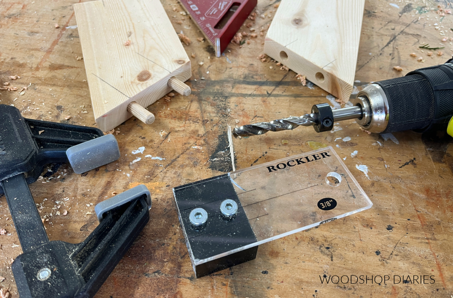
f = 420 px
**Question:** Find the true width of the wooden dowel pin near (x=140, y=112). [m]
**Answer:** 0.011 m

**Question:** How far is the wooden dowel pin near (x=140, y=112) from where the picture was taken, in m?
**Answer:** 0.365 m

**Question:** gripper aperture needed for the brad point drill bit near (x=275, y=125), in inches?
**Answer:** 0.4 in

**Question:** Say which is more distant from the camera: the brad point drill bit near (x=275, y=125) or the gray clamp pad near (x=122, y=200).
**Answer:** the brad point drill bit

